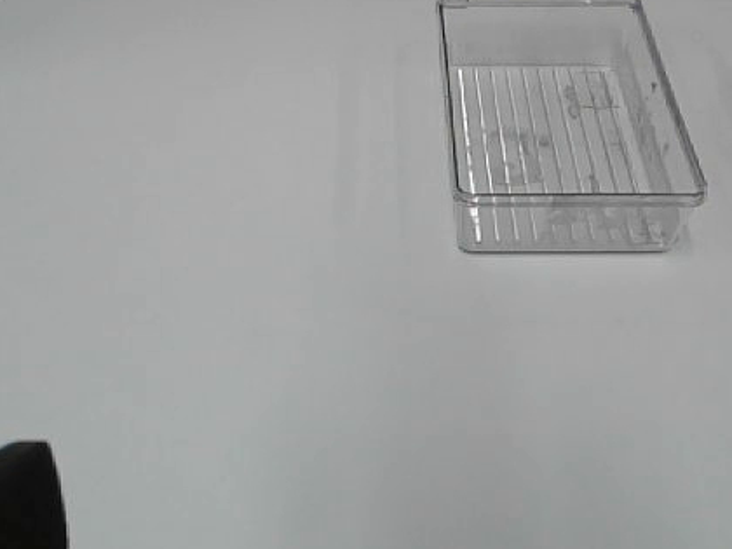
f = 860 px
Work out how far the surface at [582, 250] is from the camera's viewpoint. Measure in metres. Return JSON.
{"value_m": 0.478}
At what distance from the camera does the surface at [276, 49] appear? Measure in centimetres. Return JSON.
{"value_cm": 60.7}
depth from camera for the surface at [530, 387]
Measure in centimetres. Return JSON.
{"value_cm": 42.0}
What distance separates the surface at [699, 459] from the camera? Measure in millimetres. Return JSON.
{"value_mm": 393}
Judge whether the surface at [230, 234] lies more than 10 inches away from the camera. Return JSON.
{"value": true}
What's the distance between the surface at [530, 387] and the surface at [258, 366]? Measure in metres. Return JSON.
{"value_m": 0.135}
